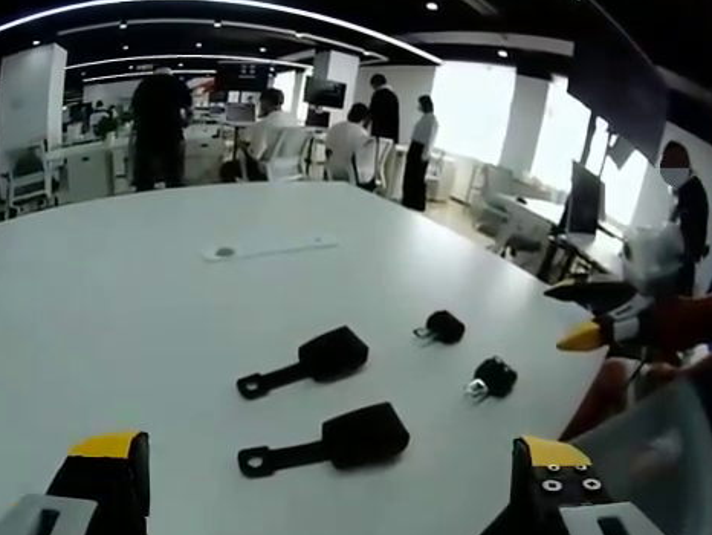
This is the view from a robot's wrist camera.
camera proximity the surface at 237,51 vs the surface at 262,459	the surface at 262,459
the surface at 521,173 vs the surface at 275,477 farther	the surface at 521,173
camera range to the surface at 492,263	0.822 meters
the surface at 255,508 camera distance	0.206 meters
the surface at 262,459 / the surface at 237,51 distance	7.000 meters
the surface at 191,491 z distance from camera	0.202 meters
